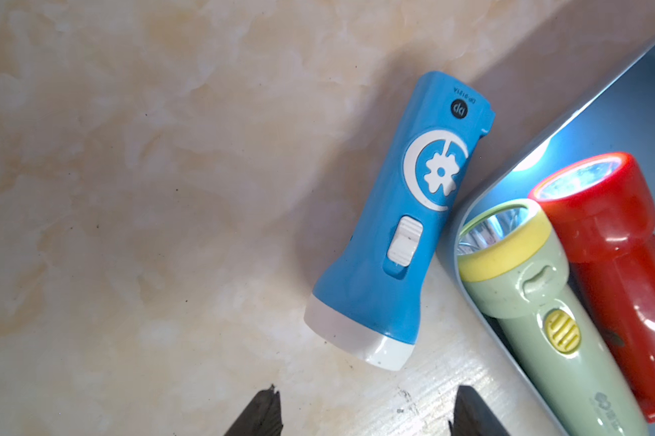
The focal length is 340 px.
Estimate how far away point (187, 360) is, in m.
0.157
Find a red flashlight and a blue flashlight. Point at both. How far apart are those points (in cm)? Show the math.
Red flashlight: at (596, 200), depth: about 14.1 cm
Blue flashlight: at (362, 311), depth: about 12.3 cm
Offset across the image: about 10.6 cm
Depth offset = 14.1 - 12.3 = 1.8 cm
Total distance = sqrt(offset across the image^2 + depth offset^2) = sqrt(10.6^2 + 1.8^2) = 10.8 cm
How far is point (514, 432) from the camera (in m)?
0.183
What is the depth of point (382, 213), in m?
0.137
